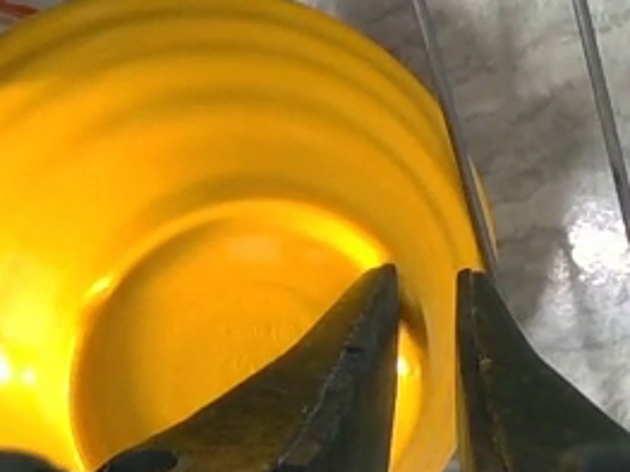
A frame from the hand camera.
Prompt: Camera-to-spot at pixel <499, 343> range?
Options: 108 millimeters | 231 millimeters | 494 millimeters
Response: 108 millimeters

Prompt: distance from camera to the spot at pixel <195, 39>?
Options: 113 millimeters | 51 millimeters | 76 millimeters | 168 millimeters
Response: 168 millimeters

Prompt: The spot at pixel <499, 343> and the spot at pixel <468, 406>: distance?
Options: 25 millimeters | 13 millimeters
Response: 13 millimeters

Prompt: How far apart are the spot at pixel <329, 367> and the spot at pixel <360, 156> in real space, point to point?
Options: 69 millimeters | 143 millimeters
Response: 69 millimeters

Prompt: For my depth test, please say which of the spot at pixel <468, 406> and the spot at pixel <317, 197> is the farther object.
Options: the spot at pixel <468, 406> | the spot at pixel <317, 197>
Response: the spot at pixel <317, 197>

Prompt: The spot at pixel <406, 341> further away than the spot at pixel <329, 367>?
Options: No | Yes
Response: Yes

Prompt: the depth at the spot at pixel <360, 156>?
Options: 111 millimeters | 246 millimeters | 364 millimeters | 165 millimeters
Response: 165 millimeters

